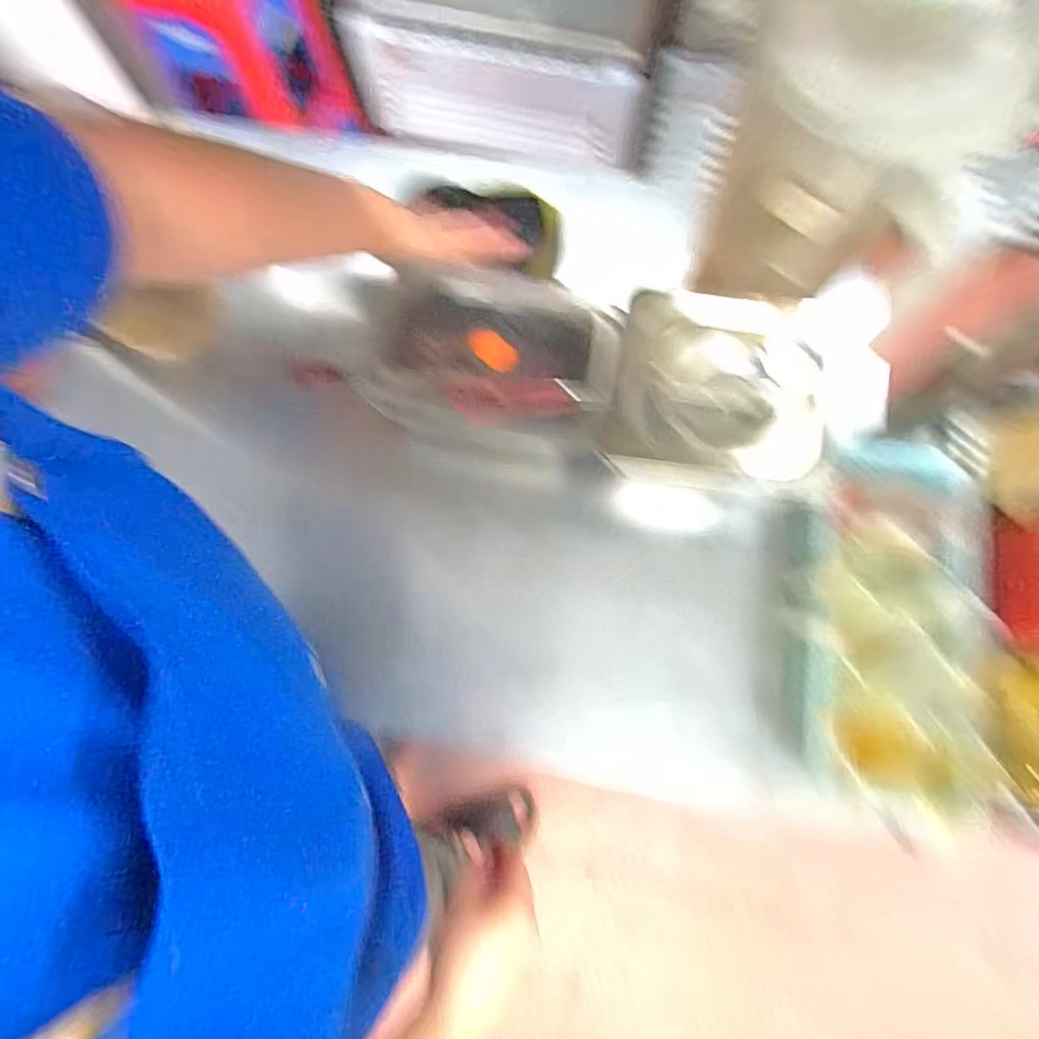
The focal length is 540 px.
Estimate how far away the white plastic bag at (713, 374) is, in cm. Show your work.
Endpoints: (601, 429), (824, 429)
True span: about 18.1 cm
Span in the image = 824 - 601 = 223 px
Depth = focal length * true span / span in the image = 540 * 18.1 / 223 = 43.8 cm
